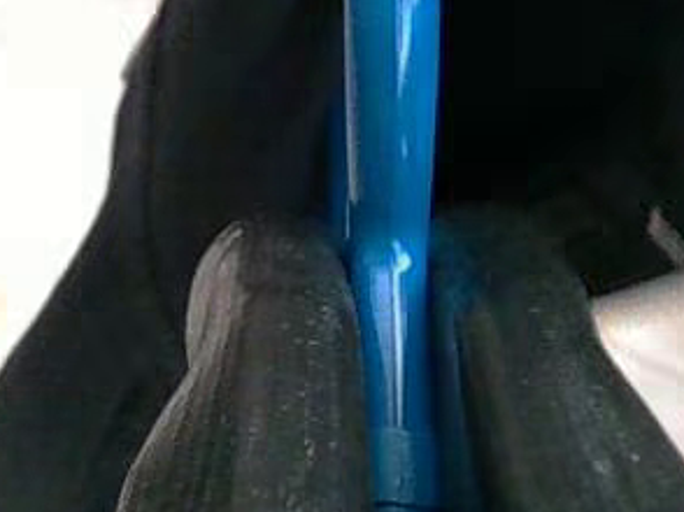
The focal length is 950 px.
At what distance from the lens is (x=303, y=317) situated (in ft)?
0.247

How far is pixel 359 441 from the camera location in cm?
6.5

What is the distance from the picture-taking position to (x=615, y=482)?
0.199 ft

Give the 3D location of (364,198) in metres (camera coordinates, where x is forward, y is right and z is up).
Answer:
(0.090, 0.002, 0.005)

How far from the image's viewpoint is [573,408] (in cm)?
6.5

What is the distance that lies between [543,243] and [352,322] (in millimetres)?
21

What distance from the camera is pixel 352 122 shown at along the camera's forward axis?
93 millimetres

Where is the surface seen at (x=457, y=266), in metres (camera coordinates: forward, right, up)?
(0.085, 0.010, -0.001)

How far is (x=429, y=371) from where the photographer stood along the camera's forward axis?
8.1cm

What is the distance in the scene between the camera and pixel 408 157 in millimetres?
90

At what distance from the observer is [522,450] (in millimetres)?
63

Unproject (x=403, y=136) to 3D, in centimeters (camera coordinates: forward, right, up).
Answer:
(9.0, 0.6, 1.1)

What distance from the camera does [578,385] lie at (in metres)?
0.067

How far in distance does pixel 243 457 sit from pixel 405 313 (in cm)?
2.7
